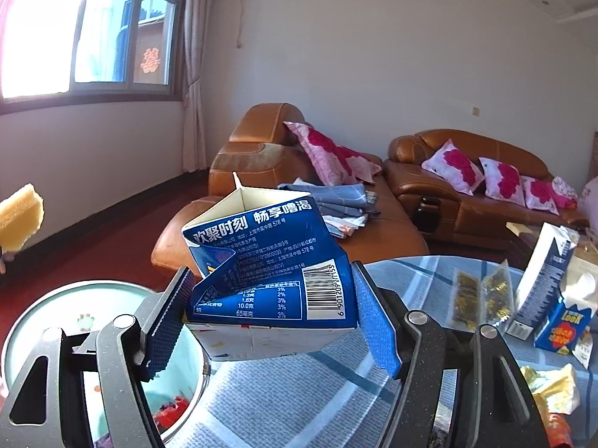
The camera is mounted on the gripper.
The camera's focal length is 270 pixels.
Operator: How wide must the gripper open to fit around the blue milk carton at (274, 293)? Roughly is fine. Say it as you would aloud.
Robot: seven centimetres
